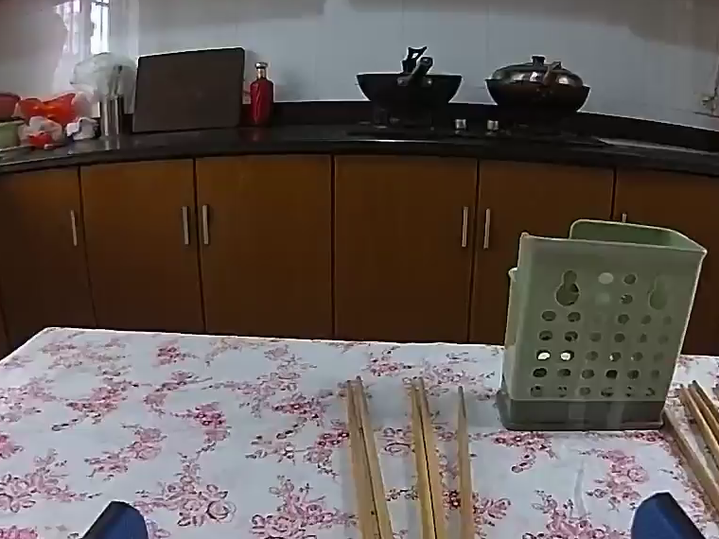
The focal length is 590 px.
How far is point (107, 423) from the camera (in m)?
0.393
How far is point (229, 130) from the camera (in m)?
1.795
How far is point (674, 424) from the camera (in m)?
0.406
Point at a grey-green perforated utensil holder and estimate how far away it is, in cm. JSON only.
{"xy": [600, 304], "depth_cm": 37.3}
